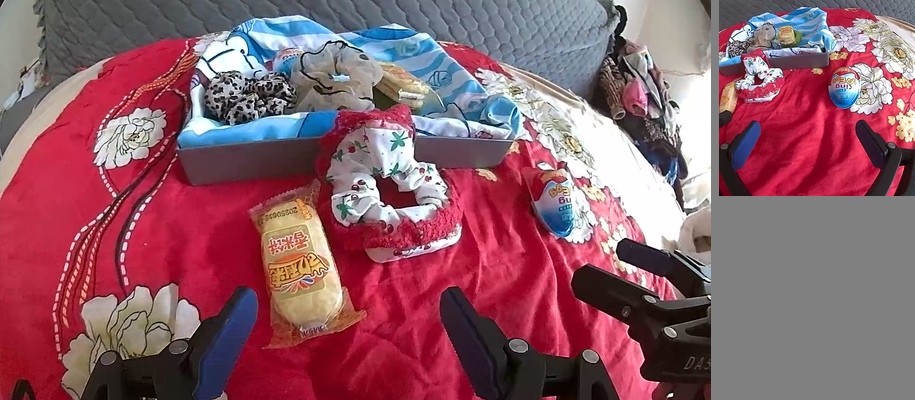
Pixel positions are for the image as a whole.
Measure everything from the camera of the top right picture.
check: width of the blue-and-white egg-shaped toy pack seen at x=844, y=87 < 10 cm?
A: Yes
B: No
A
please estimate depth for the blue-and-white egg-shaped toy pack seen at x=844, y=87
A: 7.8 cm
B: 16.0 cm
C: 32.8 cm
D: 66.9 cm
B
